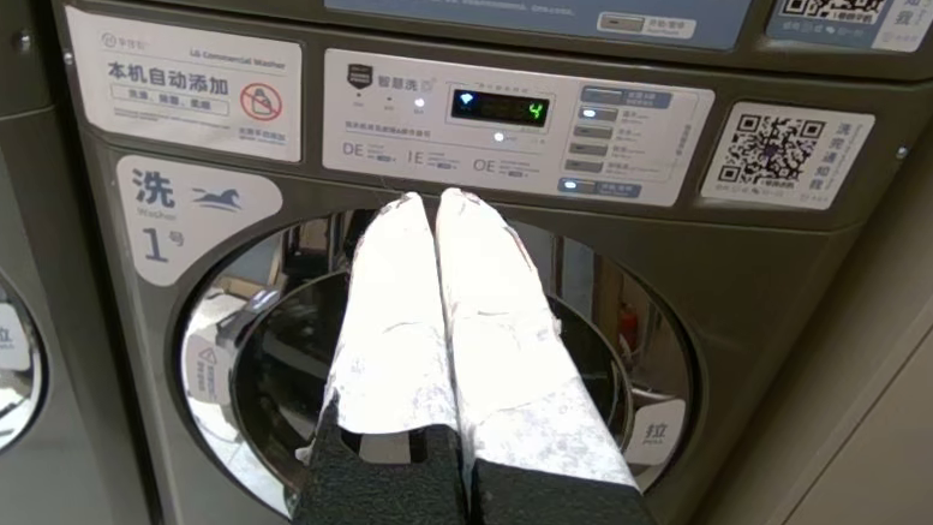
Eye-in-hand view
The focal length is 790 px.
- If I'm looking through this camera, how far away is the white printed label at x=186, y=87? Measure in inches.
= 24.1
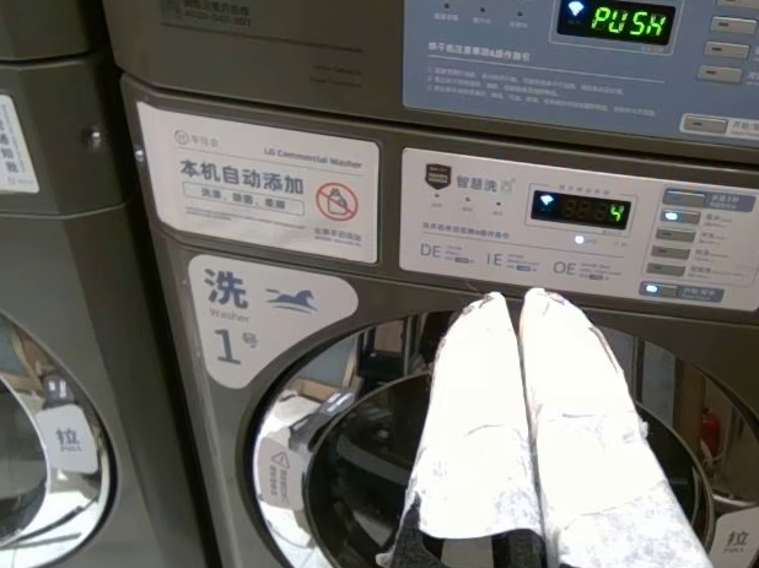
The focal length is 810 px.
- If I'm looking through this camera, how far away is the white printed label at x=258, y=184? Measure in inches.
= 24.1
